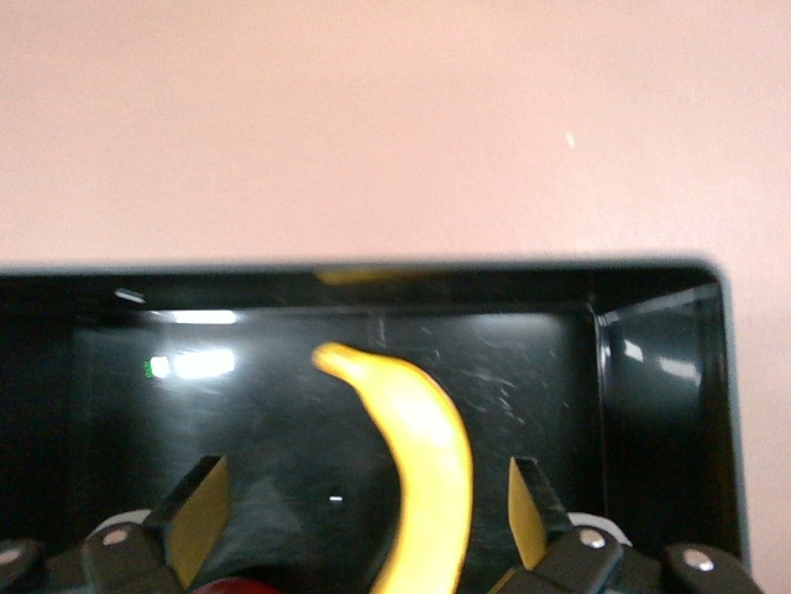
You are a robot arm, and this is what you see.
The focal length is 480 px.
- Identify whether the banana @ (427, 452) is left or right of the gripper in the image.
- right
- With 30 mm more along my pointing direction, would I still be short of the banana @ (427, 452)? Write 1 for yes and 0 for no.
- 1
